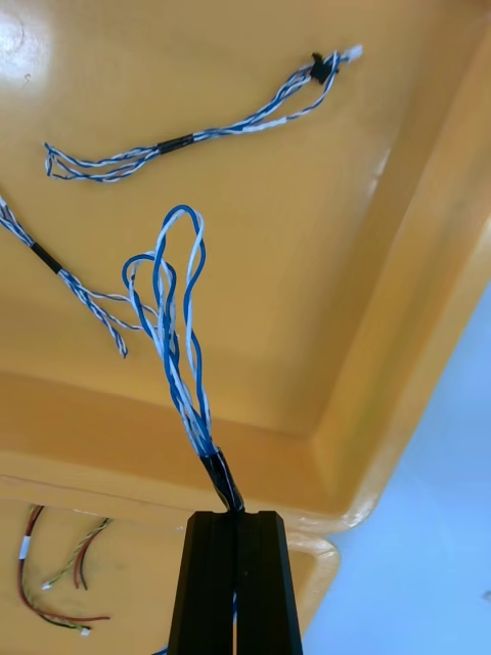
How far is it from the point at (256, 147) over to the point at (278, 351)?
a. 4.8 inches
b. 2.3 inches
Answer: a
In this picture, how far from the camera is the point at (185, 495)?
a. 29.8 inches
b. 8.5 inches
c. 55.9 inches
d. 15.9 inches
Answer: b
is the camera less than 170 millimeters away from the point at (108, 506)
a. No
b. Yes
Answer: a
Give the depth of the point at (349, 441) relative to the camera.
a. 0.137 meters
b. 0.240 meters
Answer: b
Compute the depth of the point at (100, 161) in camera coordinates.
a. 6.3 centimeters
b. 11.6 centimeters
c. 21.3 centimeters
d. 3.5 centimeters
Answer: c
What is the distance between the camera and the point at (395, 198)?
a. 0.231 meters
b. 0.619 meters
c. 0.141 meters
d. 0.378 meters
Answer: a
